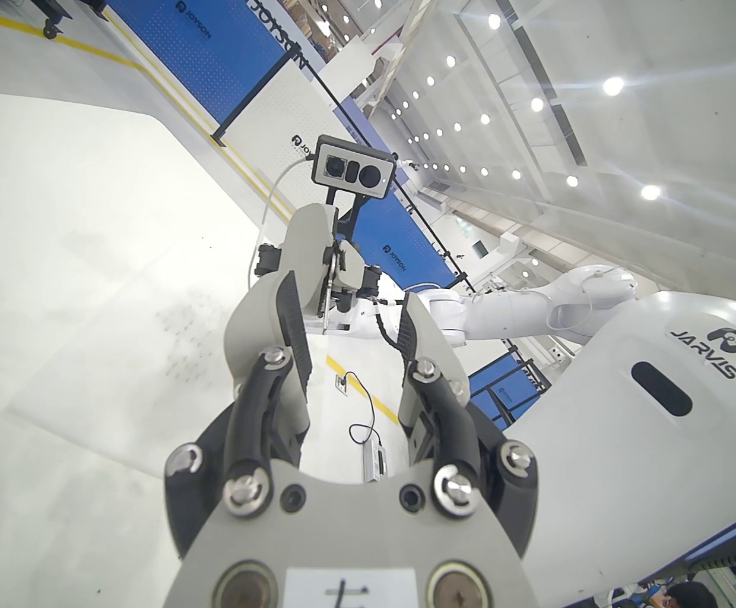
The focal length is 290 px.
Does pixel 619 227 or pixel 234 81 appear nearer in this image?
pixel 234 81

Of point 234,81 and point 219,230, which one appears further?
point 234,81

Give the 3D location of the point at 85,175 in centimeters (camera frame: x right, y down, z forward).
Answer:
(-35.1, -16.0, 31.8)

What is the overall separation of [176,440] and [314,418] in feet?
0.731

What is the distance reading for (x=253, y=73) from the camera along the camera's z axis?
2400 mm

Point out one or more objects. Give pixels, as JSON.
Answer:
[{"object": "key", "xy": [331, 291]}]

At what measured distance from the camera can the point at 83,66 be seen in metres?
1.502

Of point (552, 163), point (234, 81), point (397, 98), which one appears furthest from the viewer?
point (397, 98)

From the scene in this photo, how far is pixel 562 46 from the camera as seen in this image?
4.409 m

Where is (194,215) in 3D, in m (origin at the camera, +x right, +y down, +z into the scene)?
(-0.302, -0.154, 0.474)

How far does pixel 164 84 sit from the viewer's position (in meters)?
2.377

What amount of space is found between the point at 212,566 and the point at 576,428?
1.362 feet

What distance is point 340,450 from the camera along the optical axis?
1.522 metres

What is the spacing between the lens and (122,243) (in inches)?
12.42

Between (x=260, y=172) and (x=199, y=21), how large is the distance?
4.253ft

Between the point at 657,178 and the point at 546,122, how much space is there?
2275 millimetres

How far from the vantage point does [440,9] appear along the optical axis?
18.640 feet

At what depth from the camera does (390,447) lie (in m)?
1.976
